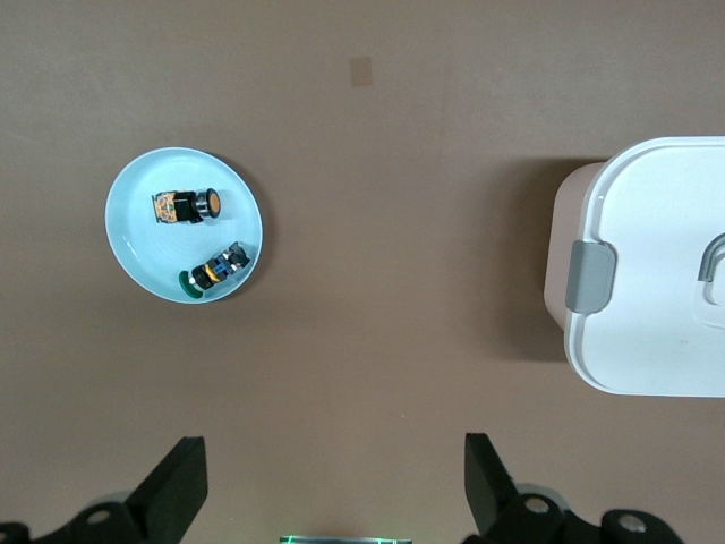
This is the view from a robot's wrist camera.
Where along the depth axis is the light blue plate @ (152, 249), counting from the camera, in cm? About 54.0 cm.
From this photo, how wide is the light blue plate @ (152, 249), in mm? About 185 mm.
